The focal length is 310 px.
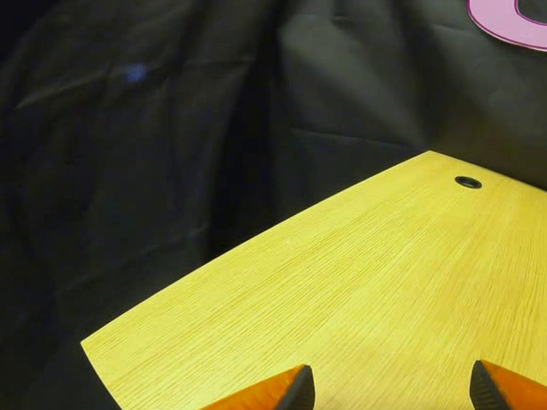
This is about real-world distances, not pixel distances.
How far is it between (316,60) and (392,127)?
25.4 cm

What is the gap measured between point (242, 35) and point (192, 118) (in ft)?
0.767

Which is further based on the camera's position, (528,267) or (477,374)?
(528,267)

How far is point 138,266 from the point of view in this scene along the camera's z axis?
0.661 m

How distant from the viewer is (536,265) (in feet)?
0.863

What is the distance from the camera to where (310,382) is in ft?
0.399

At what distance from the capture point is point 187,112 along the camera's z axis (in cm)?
62.2

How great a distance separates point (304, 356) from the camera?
0.210m

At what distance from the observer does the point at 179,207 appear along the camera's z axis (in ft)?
2.270

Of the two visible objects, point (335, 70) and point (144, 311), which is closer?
point (144, 311)

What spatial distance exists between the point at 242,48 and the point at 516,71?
56.8 centimetres

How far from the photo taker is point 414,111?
1.796 feet

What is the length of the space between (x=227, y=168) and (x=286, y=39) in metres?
0.379

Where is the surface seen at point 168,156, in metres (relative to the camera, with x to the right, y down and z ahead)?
(-0.235, -0.120, 0.635)

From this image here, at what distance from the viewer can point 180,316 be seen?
0.255 meters

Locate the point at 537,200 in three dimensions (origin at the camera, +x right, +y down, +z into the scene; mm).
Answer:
(469, -27, 404)

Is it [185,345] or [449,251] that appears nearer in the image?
[185,345]

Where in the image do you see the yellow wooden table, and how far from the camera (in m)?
(405,275), 0.282 m
